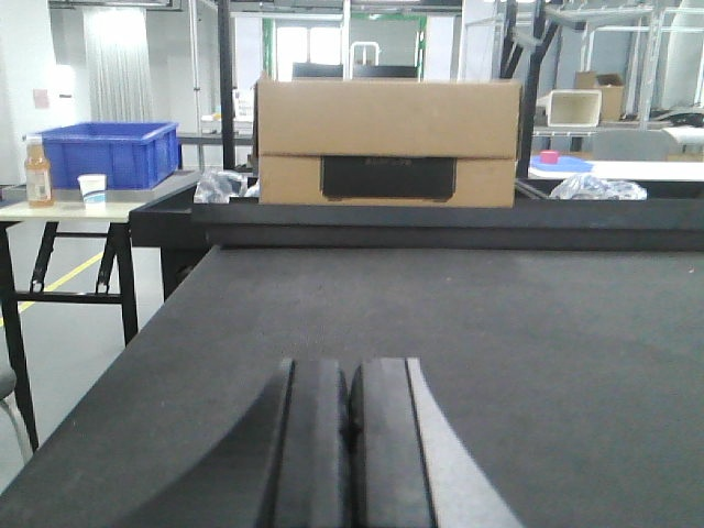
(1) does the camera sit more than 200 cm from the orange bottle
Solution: no
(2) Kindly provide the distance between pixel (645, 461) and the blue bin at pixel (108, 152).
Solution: 133.3 cm
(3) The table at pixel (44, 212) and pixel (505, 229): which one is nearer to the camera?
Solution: pixel (505, 229)
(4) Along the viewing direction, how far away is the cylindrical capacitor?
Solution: cylindrical capacitor not found
